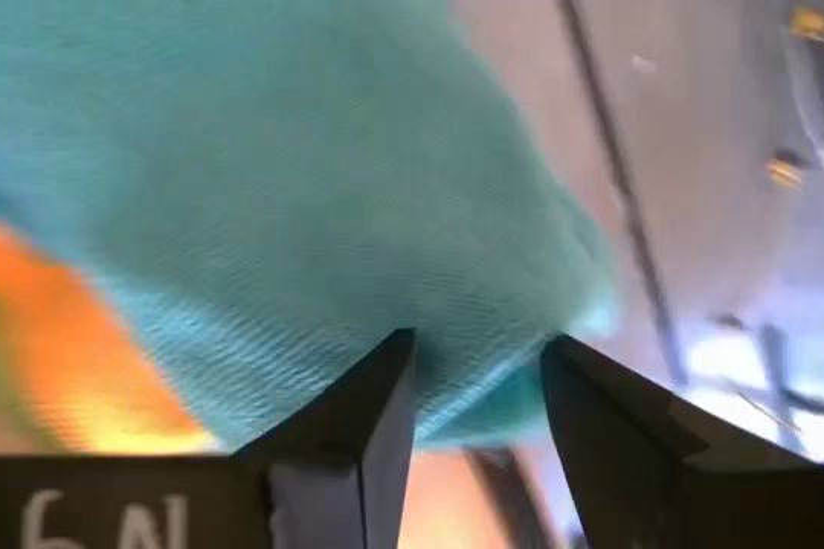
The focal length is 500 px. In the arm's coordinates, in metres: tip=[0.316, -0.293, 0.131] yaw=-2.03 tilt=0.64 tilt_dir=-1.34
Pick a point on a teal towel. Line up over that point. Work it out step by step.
Teal towel: at (261, 154)
Where the gripper would land: (472, 359)
Error right in the picture: about -0.038 m
Error up in the picture: about 0.049 m
Picture right, in the arm's axes = (cos(yaw), sin(yaw)) = (cos(-2.03), sin(-2.03)) = (-0.443, -0.896)
Picture up, in the arm's axes = (-sin(yaw), cos(yaw)) = (0.896, -0.443)
Move = error right * picture right + error up * picture up = -0.038 * (-0.443, -0.896) + 0.049 * (0.896, -0.443) = (0.061, 0.012) m
Target = tip + move = (0.316, -0.293) + (0.061, 0.012) = (0.377, -0.281) m
Distance to move = sqrt(0.061^2 + 0.012^2) = 0.062 m
Lined up already (within 0.02 m)? 0.062 >= 0.02, so no
